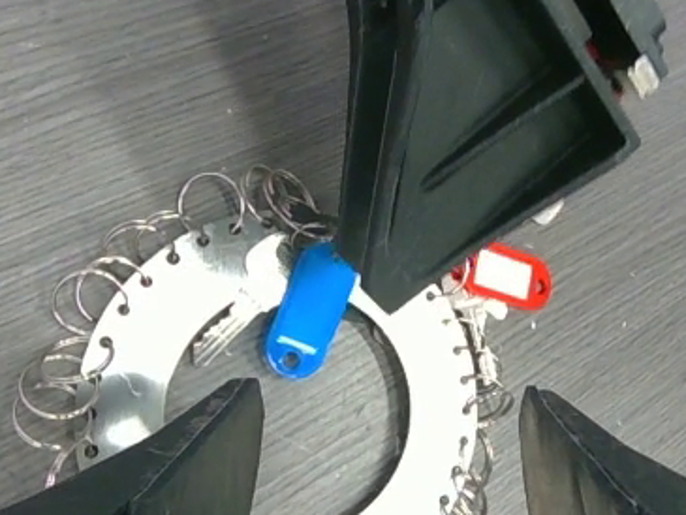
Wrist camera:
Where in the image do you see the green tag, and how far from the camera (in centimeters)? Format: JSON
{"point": null, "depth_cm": null}
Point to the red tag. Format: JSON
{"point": [510, 279]}
